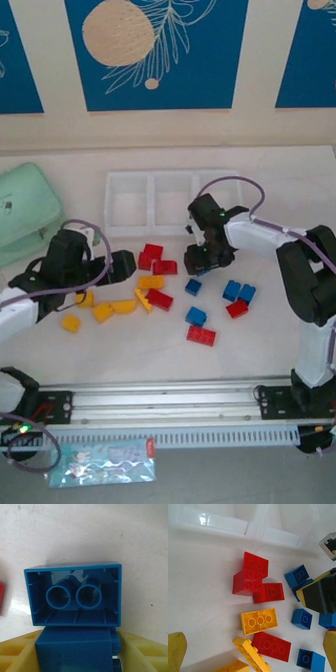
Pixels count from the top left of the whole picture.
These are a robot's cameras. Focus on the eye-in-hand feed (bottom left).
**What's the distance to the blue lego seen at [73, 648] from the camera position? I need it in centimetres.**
about 6.8 centimetres

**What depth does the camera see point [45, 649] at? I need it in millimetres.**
about 69 millimetres

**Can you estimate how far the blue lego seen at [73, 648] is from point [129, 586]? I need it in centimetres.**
about 5.0 centimetres

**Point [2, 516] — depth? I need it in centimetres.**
about 8.4 centimetres

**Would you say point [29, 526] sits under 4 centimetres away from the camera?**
no

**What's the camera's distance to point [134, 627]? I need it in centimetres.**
about 9.5 centimetres

